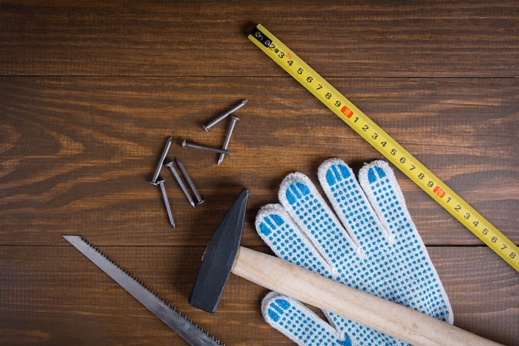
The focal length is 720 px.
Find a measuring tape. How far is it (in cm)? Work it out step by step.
Location: (385, 146)
Opposite edges: (254, 29), (517, 260)
Apparent size = √((517 − 254)² + (260 − 29)²) = 350 px
Physical size ≈ 28.9 cm
Depth = focal length × physical size / apparent size = 720 × 28.9 / 350 = 59.5 cm
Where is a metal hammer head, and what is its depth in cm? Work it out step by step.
Location: (220, 257)
Opposite edges: (200, 308), (245, 188)
Apparent size = √((245 − 200)² + (308 − 188)²) = 128 px
Physical size ≈ 10.2 cm
Depth = focal length × physical size / apparent size = 720 × 10.2 / 128 = 57.4 cm
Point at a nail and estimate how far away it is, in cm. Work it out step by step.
Location: (204, 148)
Opposite edges: (182, 143), (231, 153)
Apparent size = √((231 − 182)² + (153 − 143)²) = 50 px
Physical size ≈ 4.1 cm
Depth = focal length × physical size / apparent size = 720 × 4.1 / 50 = 59.0 cm
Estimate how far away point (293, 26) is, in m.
0.591
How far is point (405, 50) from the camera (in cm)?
59.0
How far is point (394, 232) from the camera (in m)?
0.597
